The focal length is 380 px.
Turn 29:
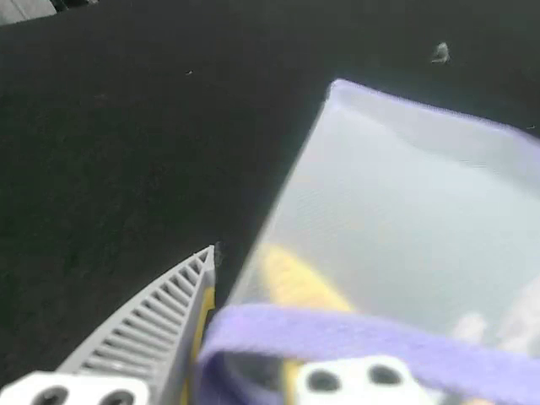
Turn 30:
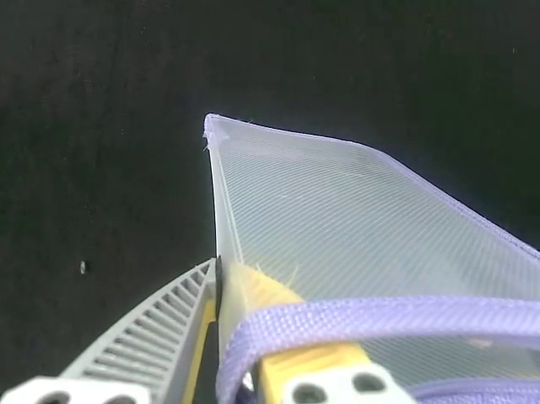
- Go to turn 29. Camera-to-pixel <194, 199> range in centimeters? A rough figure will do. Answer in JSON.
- {"result_cm": 22}
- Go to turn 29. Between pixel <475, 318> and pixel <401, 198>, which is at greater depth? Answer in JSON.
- {"result": "pixel <401, 198>"}
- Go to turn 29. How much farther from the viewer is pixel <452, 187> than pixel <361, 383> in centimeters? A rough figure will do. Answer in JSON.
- {"result_cm": 15}
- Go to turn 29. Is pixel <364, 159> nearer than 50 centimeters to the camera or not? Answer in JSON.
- {"result": true}
